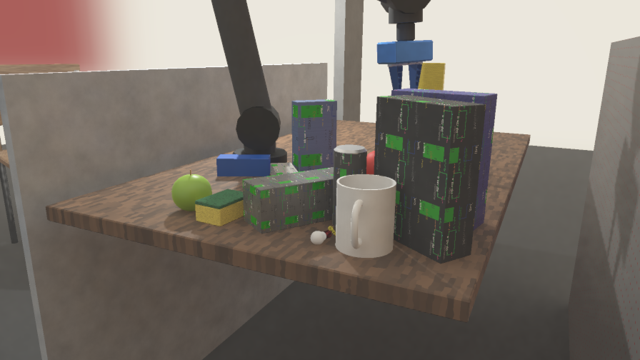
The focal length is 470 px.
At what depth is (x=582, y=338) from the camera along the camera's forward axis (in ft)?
4.069

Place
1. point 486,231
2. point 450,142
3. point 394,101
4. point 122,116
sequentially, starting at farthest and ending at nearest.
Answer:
point 122,116, point 486,231, point 394,101, point 450,142

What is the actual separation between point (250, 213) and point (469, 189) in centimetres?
34.9

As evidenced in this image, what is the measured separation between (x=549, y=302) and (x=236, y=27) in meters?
1.534

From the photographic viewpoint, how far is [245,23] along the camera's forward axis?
1.091 m

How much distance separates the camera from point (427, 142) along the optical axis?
0.641m

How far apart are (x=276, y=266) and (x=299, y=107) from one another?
46.5 centimetres

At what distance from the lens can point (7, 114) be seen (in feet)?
2.778

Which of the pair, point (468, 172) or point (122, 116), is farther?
point (122, 116)

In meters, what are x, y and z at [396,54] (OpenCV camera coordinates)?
(0.178, -0.290, 1.093)

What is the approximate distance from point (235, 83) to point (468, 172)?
0.670m

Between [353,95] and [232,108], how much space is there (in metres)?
1.028

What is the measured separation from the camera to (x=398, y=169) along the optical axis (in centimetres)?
70.1

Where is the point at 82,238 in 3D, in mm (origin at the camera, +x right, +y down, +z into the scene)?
(-512, 125, 1018)

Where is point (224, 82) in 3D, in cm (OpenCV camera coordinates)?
(-28.0, -28.7, 138.9)

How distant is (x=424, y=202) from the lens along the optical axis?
0.661 metres

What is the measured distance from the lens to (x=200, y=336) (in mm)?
1436

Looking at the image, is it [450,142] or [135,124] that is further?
[135,124]

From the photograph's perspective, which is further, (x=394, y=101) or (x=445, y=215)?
(x=394, y=101)

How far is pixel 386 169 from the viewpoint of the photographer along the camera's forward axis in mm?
726

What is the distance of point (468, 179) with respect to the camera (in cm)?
64.0

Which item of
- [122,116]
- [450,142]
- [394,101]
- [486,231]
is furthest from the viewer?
[122,116]

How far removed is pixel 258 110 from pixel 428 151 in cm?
57.3
